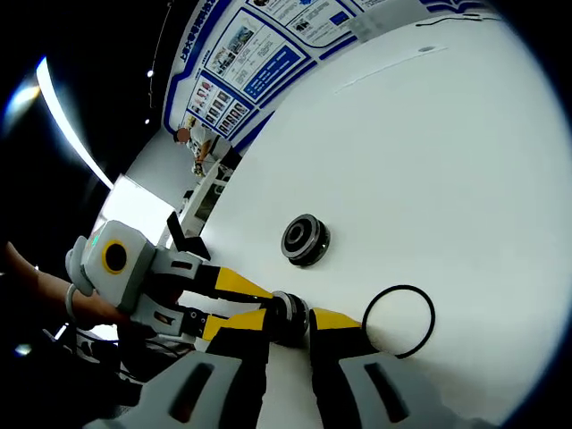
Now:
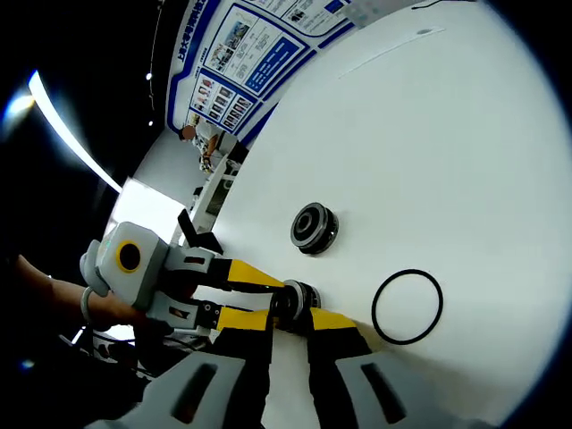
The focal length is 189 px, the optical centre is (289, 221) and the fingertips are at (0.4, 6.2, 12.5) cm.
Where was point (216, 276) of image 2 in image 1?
[203, 283]
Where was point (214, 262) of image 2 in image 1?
[202, 268]
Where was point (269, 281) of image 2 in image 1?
[257, 291]
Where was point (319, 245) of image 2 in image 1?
[310, 257]
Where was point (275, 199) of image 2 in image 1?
[266, 209]
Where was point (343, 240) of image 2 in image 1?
[334, 253]
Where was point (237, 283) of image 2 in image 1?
[224, 292]
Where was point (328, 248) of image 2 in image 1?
[319, 260]
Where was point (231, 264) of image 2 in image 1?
[219, 271]
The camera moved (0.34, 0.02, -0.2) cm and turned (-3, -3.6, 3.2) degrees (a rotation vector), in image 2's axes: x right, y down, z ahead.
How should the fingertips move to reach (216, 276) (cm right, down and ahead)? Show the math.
In image 1: (203, 283)
Lens distortion: too large to triangulate
Depth by eye ~ 14.6 cm
Right of the camera ~ -6.1 cm
Down from the camera ~ 4.7 cm
Offset = (right, down, depth) - fingertips = (-6.1, 4.7, 14.6) - (0.4, 6.2, 12.5) = (-6.5, -1.5, 2.1) cm
Between the fingers? no
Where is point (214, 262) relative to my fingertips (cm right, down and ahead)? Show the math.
In image 1: (202, 268)
Lens distortion: small
With the camera's turn undone = (202, 268) rotated by (3, 3.6, -3.2) degrees = (219, 261)
Shift in x = 219 - 214 = 5 px, too small to triangulate
Depth by eye ~ 15.5 cm
Right of the camera ~ -6.6 cm
Down from the camera ~ 3.6 cm
Offset = (right, down, depth) - fingertips = (-6.6, 3.6, 15.5) - (0.4, 6.2, 12.5) = (-7.0, -2.6, 3.0) cm
Between the fingers? no
